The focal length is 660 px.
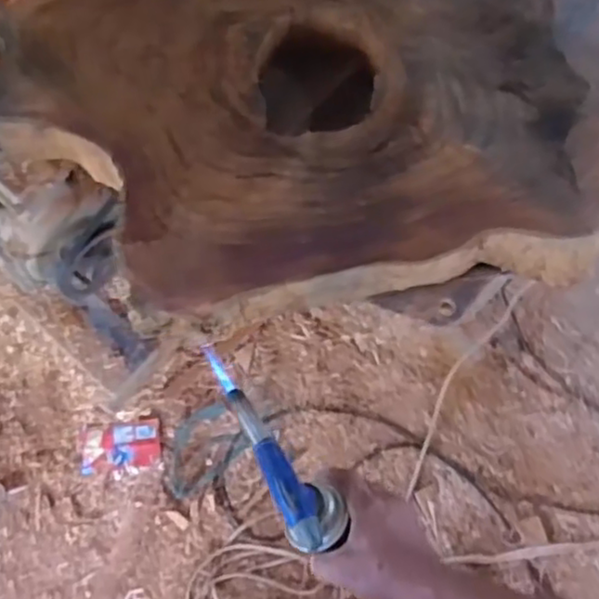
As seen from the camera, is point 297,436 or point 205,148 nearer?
point 205,148

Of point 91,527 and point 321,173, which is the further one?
point 91,527

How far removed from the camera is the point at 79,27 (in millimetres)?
770

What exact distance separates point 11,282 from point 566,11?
1.16m

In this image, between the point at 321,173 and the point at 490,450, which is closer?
the point at 321,173

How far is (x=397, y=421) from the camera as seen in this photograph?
1.48 metres

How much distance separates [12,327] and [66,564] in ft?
1.76

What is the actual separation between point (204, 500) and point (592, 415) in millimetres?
891

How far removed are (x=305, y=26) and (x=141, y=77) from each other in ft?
0.72

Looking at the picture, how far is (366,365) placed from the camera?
1.51m

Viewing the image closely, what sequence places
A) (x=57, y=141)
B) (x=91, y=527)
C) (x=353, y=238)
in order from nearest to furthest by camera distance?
(x=353, y=238) < (x=57, y=141) < (x=91, y=527)

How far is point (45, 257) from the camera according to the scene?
1.27 m

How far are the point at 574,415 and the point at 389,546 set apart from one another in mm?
1097

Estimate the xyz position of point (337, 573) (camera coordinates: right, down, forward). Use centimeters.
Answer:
(3.2, 23.2, 55.9)

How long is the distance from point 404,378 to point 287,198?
2.913 feet

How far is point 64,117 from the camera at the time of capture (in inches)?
29.04

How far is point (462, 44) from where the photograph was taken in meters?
0.79

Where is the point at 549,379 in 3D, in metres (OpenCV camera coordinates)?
(0.573, 0.183, 1.524)

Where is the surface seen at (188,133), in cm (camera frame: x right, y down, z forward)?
(-12.4, -18.5, 73.3)

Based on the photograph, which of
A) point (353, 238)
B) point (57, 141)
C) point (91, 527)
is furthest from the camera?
point (91, 527)

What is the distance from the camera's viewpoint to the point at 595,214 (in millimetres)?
722

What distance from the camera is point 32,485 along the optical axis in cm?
140.0

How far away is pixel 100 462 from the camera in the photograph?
55.74 inches
